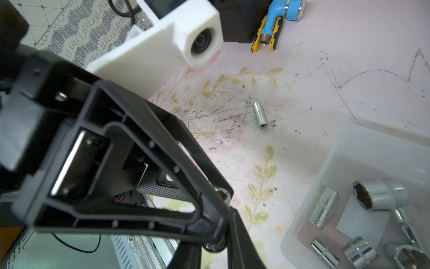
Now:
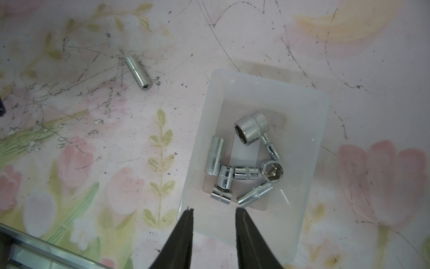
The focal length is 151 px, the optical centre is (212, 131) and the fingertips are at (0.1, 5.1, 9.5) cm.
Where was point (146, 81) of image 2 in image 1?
[265, 122]
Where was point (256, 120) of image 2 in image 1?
[390, 187]
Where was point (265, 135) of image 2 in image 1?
[401, 211]
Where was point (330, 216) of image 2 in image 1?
out of view
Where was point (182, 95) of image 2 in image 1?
[294, 139]
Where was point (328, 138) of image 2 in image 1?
out of view
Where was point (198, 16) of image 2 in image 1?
[324, 78]
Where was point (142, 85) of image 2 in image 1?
[261, 124]
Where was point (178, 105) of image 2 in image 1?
[287, 147]
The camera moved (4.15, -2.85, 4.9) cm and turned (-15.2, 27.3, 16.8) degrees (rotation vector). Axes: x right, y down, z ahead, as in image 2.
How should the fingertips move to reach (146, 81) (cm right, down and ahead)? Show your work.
Same point in image 1: (265, 122)
Lens distortion: small
Corrected for the turn = (265, 122) rotated by (15.2, -27.3, -16.8) degrees = (181, 76)
Shift in x = 181 - 146 = 35 px
Pixels from centre = 181 - 212 = -31 px
Depth = (focal length * move right - pixels from centre * move ahead) / shift = (151 * 4.15 - (-31) * 4.9) / 35 = (626.65 - (-151.9)) / 35 = 778.55 / 35 = 22.2 cm
Right of the camera ≈ -9.8 cm
Down from the camera ≈ -6.8 cm
Offset = (right, down, depth) - fingertips = (-9.8, -6.8, 22.2) - (0.1, 5.1, 9.5) = (-9.9, -11.9, 12.7) cm
Between the fingers? no
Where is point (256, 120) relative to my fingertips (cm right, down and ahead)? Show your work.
Same point in image 1: (390, 187)
Lens distortion: small
Corrected for the turn = (390, 187) rotated by (15.2, -27.3, -16.8) degrees = (274, 107)
Shift in x = 274 - 256 = 18 px
Pixels from centre = 274 - 212 = 62 px
Depth = (focal length * move right - pixels from centre * move ahead) / shift = (151 * 4.15 - 62 * 4.9) / 18 = (626.65 - 303.8) / 18 = 322.85 / 18 = 17.9 cm
Right of the camera = (x - centre x) * depth / focal length = (256 - 212) * 17.9 / 151 = 5.2 cm
Down from the camera = (y - centre y) * depth / focal length = (120 - 131) * 17.9 / 151 = -1.3 cm
Offset = (right, down, depth) - fingertips = (5.2, -1.3, 17.9) - (0.1, 5.1, 9.5) = (5.1, -6.4, 8.4) cm
Between the fingers? no
